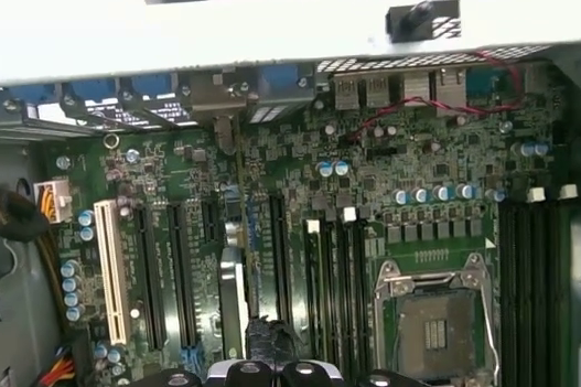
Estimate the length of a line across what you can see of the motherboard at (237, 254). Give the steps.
Real span: about 31.0 cm
Endpoints: (63, 264), (560, 236)
Apparent span = sqrt((560 - 63)^2 + (264 - 236)^2) = 498 px
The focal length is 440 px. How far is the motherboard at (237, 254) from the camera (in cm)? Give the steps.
Distance = focal length * real span / apparent span = 440 * 31.0 / 498 = 27.4 cm
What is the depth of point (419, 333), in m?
0.28
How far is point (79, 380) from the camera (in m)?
0.25
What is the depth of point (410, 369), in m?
0.28
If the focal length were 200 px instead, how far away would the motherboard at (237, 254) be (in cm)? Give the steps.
Distance = focal length * real span / apparent span = 200 * 31.0 / 498 = 12.4 cm
